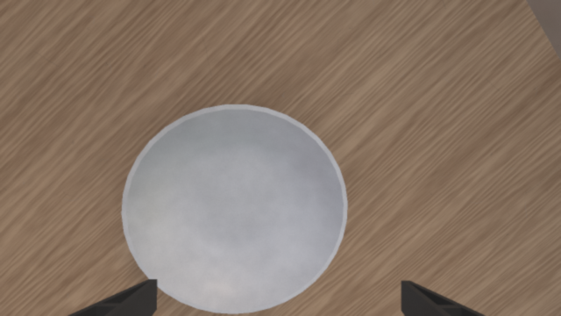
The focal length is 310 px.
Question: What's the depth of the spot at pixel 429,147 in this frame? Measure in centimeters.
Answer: 25.5

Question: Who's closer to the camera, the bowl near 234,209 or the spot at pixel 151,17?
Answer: spot at pixel 151,17

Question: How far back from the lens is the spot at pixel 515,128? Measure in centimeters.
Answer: 26.0

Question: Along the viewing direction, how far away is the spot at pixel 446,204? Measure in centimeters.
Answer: 26.9

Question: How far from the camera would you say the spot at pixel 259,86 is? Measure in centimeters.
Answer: 22.8

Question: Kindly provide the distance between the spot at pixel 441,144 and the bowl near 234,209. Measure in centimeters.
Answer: 17.6

